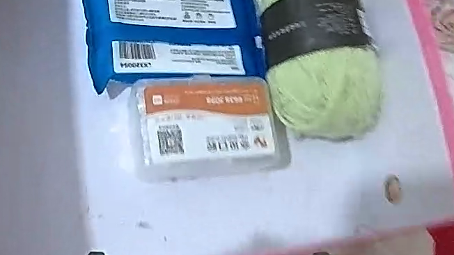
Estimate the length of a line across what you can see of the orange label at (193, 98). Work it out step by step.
Real size ≈ 8.1 cm
Endpoints: (143, 98), (268, 98)
Size in the image = 268 - 143 = 125 px
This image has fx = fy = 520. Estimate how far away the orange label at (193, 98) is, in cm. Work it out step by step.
Depth = focal length × real size / size in the image = 520 × 8.1 / 125 = 33.7 cm
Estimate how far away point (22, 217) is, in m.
0.30
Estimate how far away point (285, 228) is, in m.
0.35
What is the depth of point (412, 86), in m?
0.32
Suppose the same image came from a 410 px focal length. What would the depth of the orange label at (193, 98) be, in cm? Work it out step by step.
Depth = focal length × real size / size in the image = 410 × 8.1 / 125 = 26.6 cm
